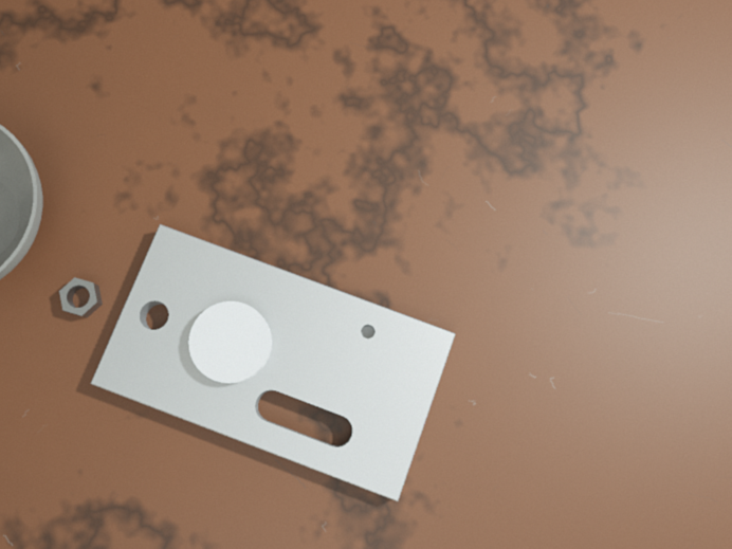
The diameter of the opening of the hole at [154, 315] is 0.5 in.
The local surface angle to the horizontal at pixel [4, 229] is 0 deg.
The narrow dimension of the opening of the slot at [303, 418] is 0.6 in.
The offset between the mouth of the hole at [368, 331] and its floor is 0.3 in.
